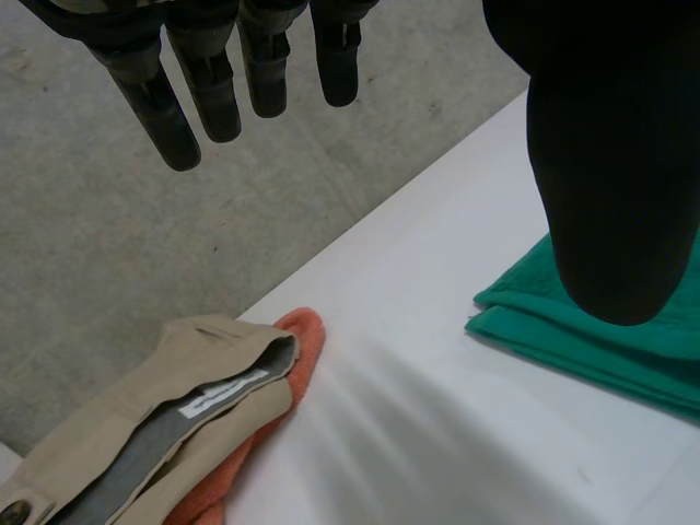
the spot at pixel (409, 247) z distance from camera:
0.481 m
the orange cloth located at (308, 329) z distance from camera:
0.403 m
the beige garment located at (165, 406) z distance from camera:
0.307 m
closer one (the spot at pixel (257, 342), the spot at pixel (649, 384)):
the spot at pixel (649, 384)
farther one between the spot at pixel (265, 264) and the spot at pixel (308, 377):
the spot at pixel (265, 264)
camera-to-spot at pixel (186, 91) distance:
0.566 m
